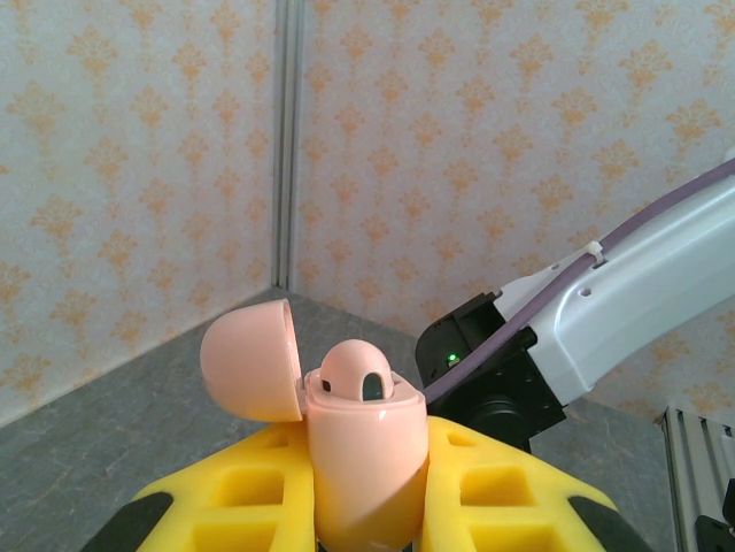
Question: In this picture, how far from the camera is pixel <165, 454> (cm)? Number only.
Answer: 50.9

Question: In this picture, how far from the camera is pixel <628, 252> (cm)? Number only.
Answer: 23.7

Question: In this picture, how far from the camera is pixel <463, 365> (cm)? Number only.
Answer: 23.7

